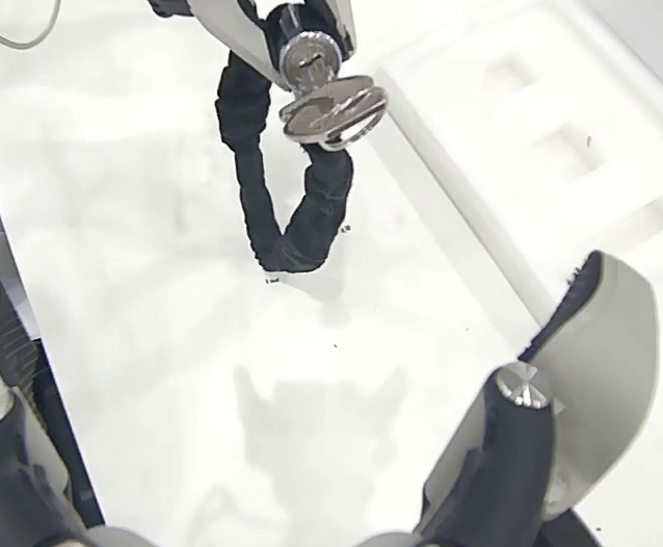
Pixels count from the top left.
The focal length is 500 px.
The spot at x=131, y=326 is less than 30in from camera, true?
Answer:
Yep
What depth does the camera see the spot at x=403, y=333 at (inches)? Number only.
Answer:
17
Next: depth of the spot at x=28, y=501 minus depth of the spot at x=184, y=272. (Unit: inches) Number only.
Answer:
-15
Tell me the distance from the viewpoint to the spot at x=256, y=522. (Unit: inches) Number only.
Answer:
16
